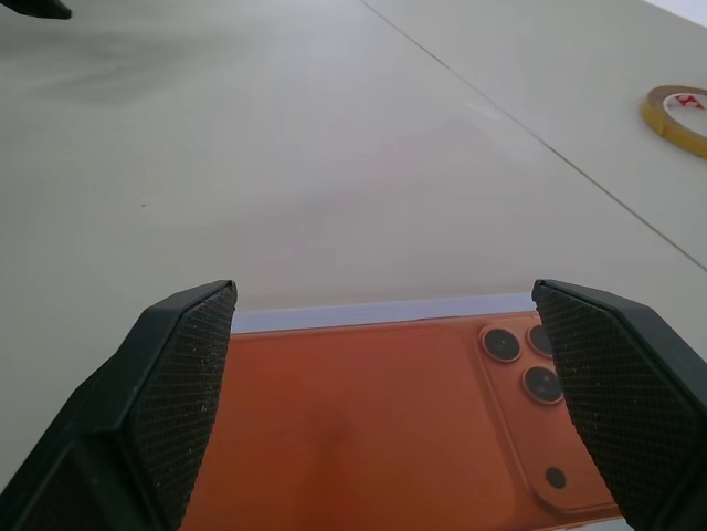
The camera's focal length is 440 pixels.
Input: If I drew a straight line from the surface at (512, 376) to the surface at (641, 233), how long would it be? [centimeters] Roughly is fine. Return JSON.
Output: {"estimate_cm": 16}
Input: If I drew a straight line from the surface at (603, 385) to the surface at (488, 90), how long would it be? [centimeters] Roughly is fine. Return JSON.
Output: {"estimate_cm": 36}
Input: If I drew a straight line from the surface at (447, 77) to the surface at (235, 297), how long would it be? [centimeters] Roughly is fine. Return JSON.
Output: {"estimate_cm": 35}
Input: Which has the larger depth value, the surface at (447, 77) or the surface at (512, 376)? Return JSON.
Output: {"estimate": "surface at (447, 77)"}
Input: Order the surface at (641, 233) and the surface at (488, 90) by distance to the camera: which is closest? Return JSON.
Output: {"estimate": "surface at (641, 233)"}
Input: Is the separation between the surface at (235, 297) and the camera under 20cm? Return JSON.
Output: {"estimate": true}
